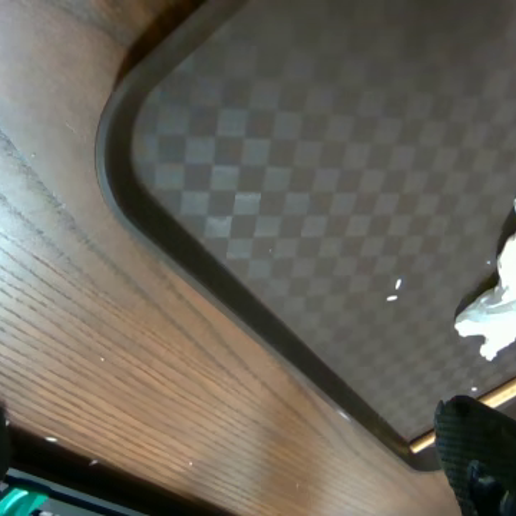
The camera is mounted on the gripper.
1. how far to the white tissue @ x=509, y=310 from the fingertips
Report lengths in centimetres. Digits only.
26.6
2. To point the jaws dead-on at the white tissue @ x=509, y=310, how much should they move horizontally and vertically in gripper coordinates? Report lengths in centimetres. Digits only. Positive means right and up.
(18.2, -8.3)
